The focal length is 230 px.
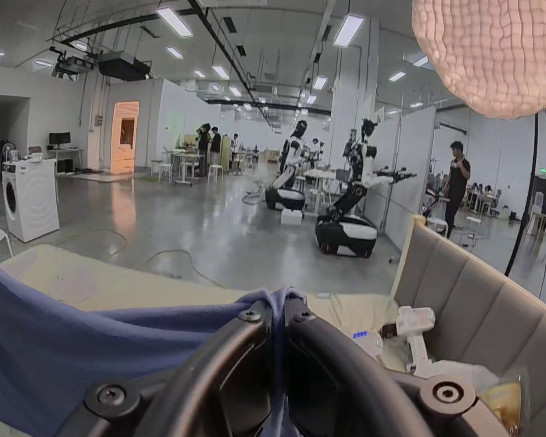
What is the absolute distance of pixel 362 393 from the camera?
0.160ft

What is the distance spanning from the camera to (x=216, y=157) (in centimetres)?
637.0

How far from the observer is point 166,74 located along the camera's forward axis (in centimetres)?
603.6

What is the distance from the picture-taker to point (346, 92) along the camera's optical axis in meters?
5.079

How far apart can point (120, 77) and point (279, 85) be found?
204.36 inches

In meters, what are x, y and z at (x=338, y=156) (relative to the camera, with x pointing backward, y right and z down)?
(-5.440, 1.613, -1.530)

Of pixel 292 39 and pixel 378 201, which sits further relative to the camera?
pixel 292 39

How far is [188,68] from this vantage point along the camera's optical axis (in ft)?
20.140

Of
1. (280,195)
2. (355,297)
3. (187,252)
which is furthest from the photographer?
(280,195)

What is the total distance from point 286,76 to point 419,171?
6.094 metres

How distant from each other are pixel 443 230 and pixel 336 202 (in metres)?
1.755

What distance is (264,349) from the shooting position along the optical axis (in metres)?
0.080

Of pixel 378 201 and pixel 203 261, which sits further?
pixel 378 201

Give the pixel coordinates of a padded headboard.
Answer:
(486, 302)

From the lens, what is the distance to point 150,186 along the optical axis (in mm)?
4841

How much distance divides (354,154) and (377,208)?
5.097ft

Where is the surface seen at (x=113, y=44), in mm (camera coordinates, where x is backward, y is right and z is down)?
(-4497, -4889, -5024)

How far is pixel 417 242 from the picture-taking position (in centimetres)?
81.7
